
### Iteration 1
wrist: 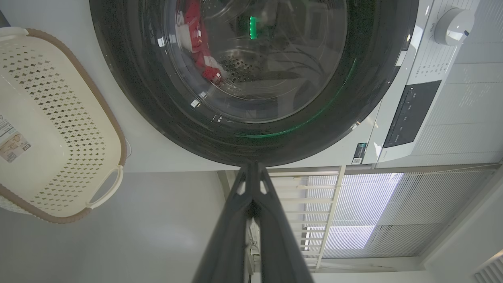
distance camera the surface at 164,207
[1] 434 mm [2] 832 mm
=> 2
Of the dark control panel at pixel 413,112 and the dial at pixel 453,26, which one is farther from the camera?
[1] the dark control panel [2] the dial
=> 1

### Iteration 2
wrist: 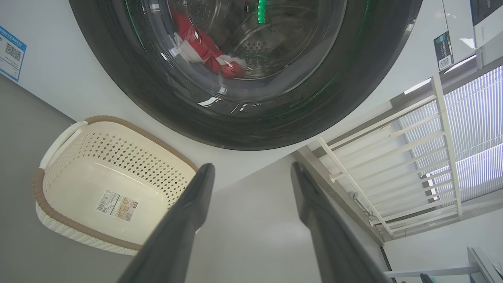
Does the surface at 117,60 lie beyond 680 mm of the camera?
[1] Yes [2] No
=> 2
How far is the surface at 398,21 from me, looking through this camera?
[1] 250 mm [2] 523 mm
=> 1

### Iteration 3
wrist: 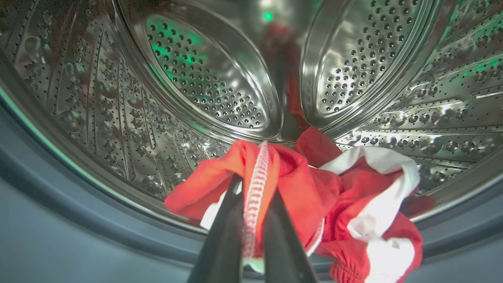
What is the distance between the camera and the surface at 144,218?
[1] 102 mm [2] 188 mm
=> 2
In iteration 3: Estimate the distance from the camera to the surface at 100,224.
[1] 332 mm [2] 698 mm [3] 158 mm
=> 3
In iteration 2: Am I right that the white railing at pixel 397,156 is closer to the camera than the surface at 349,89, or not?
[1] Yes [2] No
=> 2
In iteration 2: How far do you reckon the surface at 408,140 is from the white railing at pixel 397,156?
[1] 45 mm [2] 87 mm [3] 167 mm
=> 3
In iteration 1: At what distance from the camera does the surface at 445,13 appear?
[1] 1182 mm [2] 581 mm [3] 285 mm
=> 3
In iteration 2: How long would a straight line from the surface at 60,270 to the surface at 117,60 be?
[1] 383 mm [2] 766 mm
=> 1
